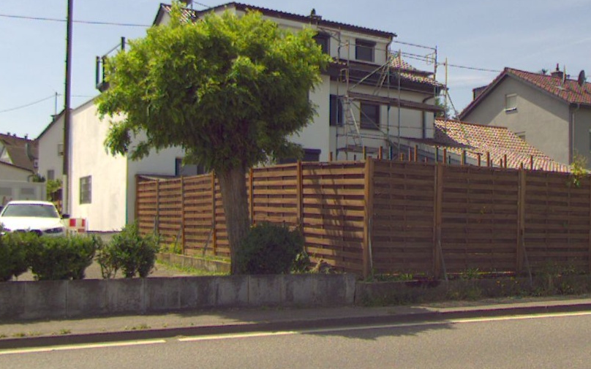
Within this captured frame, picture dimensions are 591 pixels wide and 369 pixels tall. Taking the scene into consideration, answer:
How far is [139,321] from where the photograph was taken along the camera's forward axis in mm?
8302

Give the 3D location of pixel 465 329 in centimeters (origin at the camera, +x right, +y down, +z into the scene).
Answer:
(210, 172, 875)

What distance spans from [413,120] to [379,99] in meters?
2.93

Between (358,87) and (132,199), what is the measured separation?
13.1m

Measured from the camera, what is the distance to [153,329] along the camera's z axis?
328 inches

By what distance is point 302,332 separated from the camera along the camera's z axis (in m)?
8.45

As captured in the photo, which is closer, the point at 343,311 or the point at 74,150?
the point at 343,311

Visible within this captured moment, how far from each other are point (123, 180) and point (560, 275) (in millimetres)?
12769

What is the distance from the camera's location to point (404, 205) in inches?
455

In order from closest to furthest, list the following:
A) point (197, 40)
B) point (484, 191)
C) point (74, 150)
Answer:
1. point (197, 40)
2. point (484, 191)
3. point (74, 150)

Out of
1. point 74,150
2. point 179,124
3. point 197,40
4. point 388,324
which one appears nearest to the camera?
point 388,324

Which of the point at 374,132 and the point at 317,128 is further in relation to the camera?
the point at 374,132

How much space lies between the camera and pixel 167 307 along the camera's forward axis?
9.43 m

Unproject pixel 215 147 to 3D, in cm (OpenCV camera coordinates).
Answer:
(-121, -54, 1102)

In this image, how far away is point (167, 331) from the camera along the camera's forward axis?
27.1 ft

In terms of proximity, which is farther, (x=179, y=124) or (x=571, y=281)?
(x=571, y=281)

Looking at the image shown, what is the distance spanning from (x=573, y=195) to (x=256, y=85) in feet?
22.5

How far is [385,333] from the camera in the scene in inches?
333

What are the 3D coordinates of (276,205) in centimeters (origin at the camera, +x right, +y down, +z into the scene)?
(-35, 39, 1339)

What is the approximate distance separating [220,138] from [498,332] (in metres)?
4.90

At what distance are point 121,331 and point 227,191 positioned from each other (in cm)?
351

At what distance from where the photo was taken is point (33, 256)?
939cm

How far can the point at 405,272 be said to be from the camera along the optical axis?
37.7 ft
